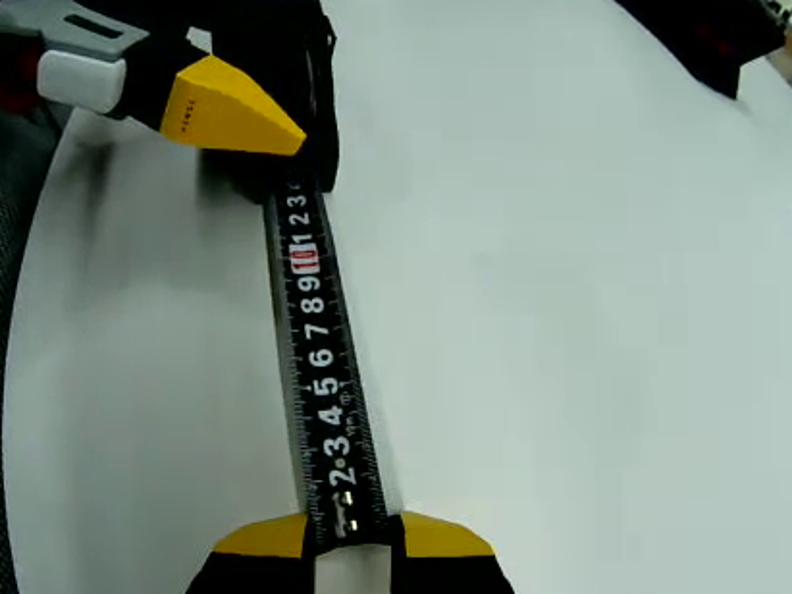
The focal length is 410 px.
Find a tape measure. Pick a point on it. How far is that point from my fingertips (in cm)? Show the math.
Where the fingertips would meet: at (365, 497), depth: about 12.5 cm
Tape measure: at (330, 423), depth: about 11.6 cm
Ahead = object depth - fingertip depth = 11.6 - 12.5 = -0.9 cm
Right of the fingertips: about -1.1 cm
Down from the fingertips: about -2.9 cm
Straight-line distance = sqrt(ahead^2 + right^2 + down^2) = sqrt((-0.9)^2 + (-1.1)^2 + (-2.9)^2) = 3.2 cm
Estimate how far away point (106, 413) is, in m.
0.138
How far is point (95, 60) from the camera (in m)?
0.098
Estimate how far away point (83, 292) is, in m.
0.160
